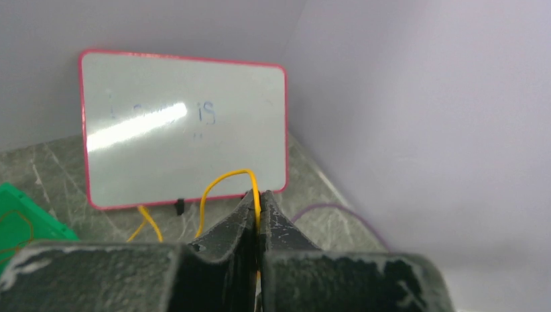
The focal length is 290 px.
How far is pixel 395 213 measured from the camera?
2.509ft

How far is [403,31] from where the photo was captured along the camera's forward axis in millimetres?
614

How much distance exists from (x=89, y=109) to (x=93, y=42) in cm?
12.1

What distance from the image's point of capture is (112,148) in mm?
548

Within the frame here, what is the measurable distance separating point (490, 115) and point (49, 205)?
0.846m

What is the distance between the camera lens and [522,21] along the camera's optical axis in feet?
1.569

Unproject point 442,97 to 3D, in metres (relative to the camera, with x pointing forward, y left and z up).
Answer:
(0.600, -0.345, 0.121)

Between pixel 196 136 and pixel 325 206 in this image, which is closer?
pixel 196 136

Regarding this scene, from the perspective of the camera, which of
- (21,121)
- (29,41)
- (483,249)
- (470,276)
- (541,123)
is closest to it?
(29,41)

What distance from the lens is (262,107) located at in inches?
26.27

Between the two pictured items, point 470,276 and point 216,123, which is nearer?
point 216,123

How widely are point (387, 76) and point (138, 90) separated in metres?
0.540

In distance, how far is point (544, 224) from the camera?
1.767 ft

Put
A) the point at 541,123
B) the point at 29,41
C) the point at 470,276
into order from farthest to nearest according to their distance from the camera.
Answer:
the point at 470,276 > the point at 541,123 > the point at 29,41

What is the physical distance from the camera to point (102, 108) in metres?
0.537

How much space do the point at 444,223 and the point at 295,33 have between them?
2.056 ft

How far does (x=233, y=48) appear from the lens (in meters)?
0.744

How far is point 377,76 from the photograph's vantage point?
687 mm

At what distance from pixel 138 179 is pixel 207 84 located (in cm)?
23.9

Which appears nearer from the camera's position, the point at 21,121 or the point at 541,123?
the point at 541,123

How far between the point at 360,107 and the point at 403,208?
0.283 metres

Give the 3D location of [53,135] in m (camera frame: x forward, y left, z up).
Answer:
(0.602, 0.469, 0.042)

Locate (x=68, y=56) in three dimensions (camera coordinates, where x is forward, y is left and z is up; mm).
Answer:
(509, 368, 177)
